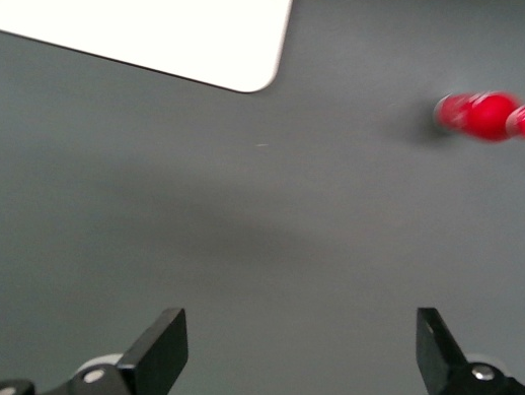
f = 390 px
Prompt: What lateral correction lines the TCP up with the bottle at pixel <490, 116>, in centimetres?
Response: 15.8 centimetres right

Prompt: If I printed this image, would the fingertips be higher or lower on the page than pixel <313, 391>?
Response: higher

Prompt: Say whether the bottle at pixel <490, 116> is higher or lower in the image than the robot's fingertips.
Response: higher

